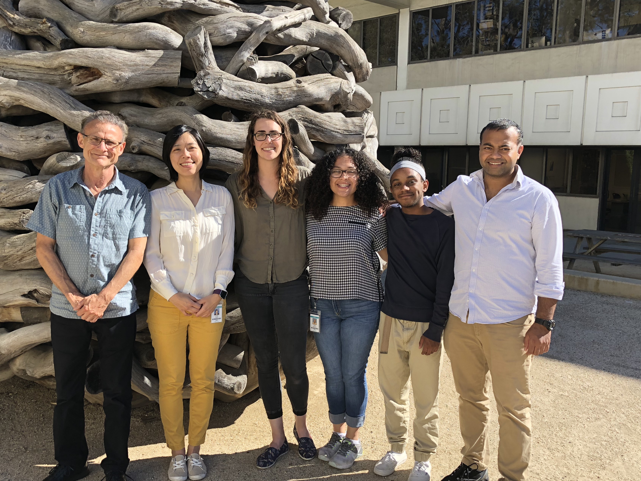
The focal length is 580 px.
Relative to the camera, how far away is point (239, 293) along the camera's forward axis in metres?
3.39

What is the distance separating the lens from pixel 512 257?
291cm

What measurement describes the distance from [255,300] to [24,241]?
4.58 ft

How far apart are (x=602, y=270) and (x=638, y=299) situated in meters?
1.96

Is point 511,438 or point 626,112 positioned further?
point 626,112

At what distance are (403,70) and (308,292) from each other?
1234cm

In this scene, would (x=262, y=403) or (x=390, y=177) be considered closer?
(x=390, y=177)

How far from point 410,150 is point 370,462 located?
193cm

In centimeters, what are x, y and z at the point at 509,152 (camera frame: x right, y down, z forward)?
(95, -44, 292)

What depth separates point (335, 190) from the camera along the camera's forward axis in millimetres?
3290

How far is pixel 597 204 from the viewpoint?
39.5 ft

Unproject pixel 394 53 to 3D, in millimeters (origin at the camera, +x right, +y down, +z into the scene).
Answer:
(1883, -4773, 14913)

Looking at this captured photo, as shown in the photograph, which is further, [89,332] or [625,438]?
[625,438]

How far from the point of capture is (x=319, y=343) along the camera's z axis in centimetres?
341

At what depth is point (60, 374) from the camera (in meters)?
3.12

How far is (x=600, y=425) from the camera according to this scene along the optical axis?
13.6 ft

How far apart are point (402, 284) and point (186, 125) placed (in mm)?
1528

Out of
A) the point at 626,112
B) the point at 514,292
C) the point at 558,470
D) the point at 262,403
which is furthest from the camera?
the point at 626,112

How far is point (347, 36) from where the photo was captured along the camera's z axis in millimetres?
4373

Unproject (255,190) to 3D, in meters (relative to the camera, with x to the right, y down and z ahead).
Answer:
(-0.37, -0.28, 3.28)

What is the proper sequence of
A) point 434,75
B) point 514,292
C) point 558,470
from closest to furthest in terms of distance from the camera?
point 514,292
point 558,470
point 434,75

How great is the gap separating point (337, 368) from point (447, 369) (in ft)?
7.14

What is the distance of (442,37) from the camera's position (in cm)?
1405
